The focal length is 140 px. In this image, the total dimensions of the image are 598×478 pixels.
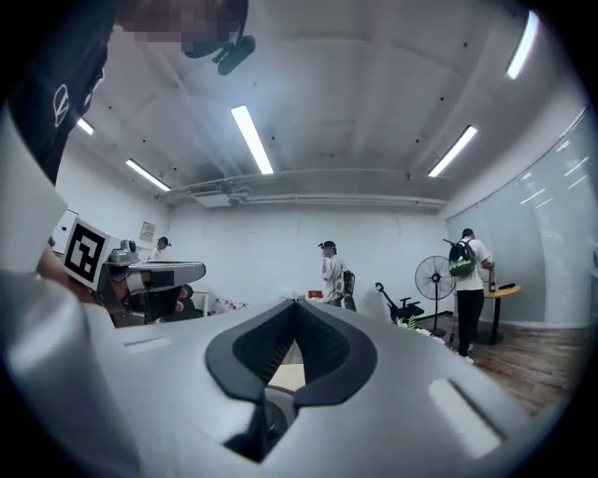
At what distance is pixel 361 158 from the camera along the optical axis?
3.020 m

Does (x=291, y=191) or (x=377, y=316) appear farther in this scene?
(x=291, y=191)

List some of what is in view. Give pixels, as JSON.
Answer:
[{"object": "pedestal fan", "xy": [434, 278]}]

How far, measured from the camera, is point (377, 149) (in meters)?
2.729

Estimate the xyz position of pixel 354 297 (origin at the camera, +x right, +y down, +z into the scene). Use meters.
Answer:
(1.204, 1.332, 2.720)

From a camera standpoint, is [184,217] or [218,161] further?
[184,217]

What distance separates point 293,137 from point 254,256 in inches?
109.13

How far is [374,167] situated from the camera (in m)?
3.254

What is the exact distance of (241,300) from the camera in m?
2.930

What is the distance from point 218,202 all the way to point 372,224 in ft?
13.078

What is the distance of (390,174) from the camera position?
10.240ft

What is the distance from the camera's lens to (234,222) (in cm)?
360.5

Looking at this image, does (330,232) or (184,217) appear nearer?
(330,232)

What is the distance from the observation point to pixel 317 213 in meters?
3.420

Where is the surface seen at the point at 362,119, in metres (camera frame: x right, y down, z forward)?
(1.155, -2.079, 1.977)

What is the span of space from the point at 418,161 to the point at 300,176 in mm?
2980

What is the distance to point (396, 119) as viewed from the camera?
191.0 cm

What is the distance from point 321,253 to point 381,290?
1.467 m
